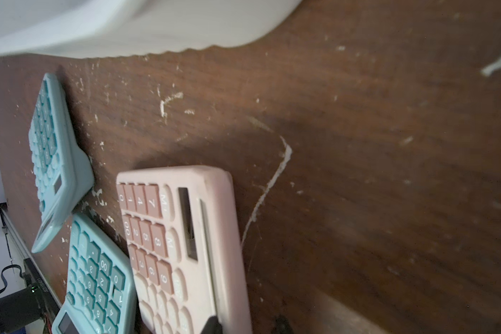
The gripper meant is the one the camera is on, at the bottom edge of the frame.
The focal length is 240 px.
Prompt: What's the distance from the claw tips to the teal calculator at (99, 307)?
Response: 19.8 cm

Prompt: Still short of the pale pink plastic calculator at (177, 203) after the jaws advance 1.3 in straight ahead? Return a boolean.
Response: True

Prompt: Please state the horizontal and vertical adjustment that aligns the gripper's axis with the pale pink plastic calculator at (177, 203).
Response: 3.5 cm to the left, 3.0 cm up

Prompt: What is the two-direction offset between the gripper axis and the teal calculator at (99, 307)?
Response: 14.0 cm to the left, 10.3 cm down

